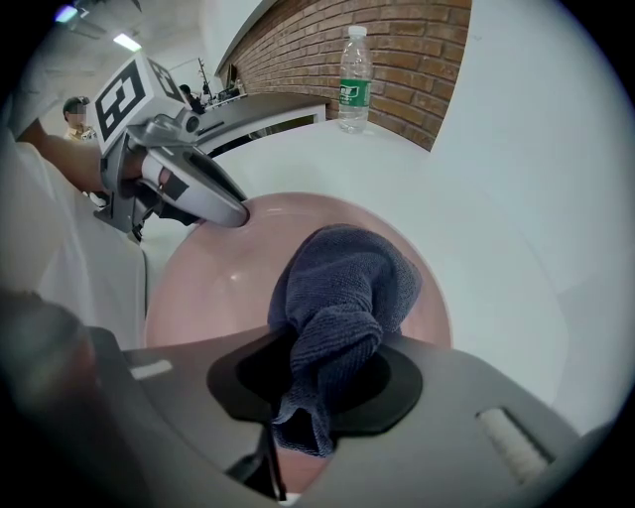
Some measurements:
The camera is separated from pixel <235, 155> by 11.0 inches.
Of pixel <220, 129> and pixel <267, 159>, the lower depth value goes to pixel <267, 159>.
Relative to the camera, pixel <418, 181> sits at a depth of 8.4 inches.
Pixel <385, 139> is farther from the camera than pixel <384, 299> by 7.5 inches.
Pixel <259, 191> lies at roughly 8.5 inches from the camera.
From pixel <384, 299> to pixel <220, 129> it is 31.1 inches.
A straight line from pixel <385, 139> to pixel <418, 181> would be 6.2 inches long.
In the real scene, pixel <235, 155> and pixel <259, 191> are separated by 6.5 inches, point to point.
